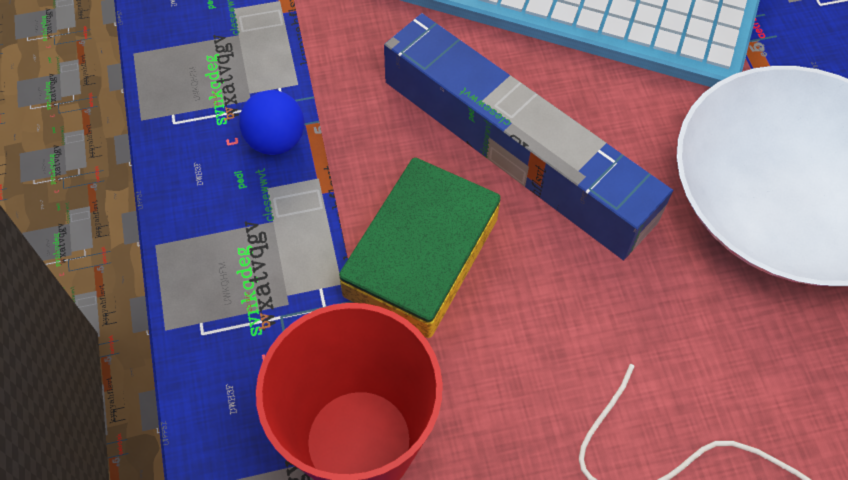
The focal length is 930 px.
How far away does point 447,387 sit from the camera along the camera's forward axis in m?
0.553

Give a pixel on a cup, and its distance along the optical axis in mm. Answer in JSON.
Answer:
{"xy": [349, 393], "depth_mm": 546}

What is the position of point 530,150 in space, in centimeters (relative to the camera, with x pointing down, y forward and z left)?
(-5.6, 58.4, -6.7)

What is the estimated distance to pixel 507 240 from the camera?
601 millimetres

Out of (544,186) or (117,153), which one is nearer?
(544,186)

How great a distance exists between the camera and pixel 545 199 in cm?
61.2

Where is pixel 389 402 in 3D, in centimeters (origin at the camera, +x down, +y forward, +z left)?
(9.5, 54.4, 2.0)

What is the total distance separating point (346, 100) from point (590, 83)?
17.4 cm

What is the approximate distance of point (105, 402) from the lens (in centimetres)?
143.8

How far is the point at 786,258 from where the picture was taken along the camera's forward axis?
0.591m

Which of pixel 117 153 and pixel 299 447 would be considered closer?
pixel 299 447

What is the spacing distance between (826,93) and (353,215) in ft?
1.061

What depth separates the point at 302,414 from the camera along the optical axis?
519mm

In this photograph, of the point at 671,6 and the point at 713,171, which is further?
the point at 671,6

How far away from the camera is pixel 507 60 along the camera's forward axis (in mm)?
672

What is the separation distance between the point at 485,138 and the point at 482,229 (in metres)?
0.074

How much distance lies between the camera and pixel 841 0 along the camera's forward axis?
705 mm
